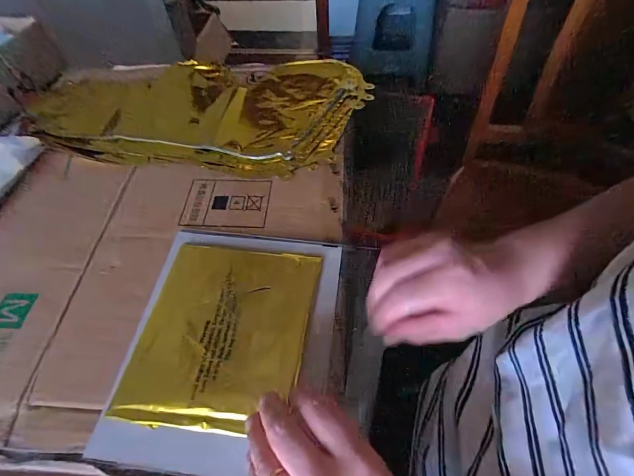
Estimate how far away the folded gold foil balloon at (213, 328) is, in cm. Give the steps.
Edges: (231, 247), (192, 428)
Physical span ~ 15.5 cm
Span in the image = sqrt((231 - 192)**2 + (428 - 247)**2) = 185 px
Focal length ~ 350 px
Distance from the camera = focal length * physical span / span in the image = 350 * 15.5 / 185 = 29.3 cm
